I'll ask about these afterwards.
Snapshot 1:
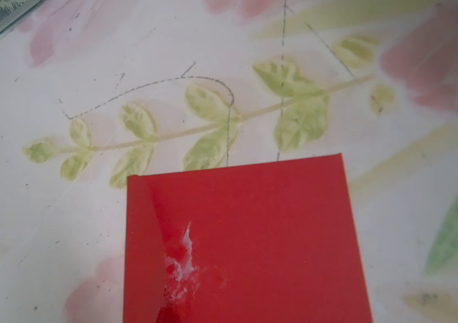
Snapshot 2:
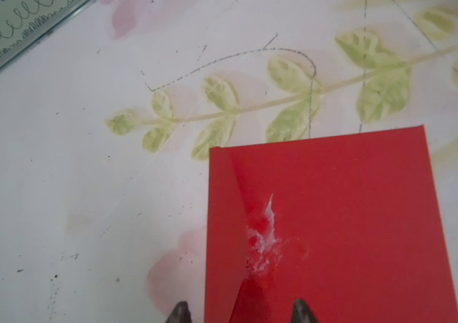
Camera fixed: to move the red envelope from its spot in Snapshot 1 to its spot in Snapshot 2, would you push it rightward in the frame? Yes.
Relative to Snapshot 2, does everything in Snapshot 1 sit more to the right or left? Left.
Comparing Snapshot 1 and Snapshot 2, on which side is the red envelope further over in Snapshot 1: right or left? Left.
